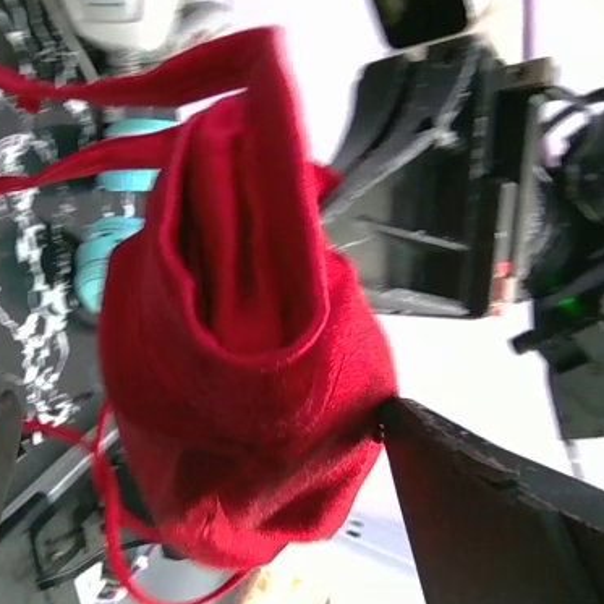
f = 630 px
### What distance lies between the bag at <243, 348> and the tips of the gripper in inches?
approx. 1.3 inches

